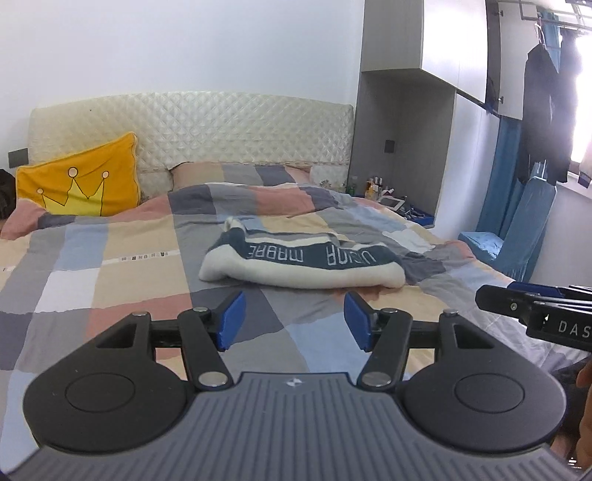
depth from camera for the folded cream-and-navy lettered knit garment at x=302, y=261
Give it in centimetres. 67.5 cm
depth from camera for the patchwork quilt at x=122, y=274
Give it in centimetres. 63.5 cm
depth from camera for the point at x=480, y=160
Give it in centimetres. 164.2 cm
